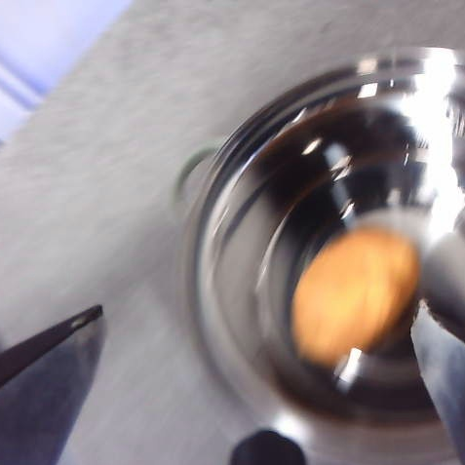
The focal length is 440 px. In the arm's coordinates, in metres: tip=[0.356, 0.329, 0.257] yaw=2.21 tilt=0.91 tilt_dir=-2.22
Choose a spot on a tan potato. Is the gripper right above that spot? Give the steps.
Tan potato: at (354, 291)
Going straight down, the gripper lands at: (347, 393)
Gap right in the picture ≈ 0.015 m
Gap up in the picture ≈ 0.051 m
Picture right, in the arm's axes = (cos(yaw), sin(yaw)) = (cos(2.21), sin(2.21)) = (-0.597, 0.803)
Picture up, in the arm's axes = (-sin(yaw), cos(yaw)) = (-0.803, -0.597)
Move = gap right × picture right + gap up × picture up = 0.015 × (-0.597, 0.803) + 0.051 × (-0.803, -0.597) = (-0.050, -0.018) m
New position = tip + move = (0.356, 0.329) + (-0.050, -0.018) = (0.306, 0.311) m
Length of the move = √((-0.050)² + (-0.018)²) = 0.053 m
Lined up (within 0.02 m)? 0.053 ≥ 0.02, so no
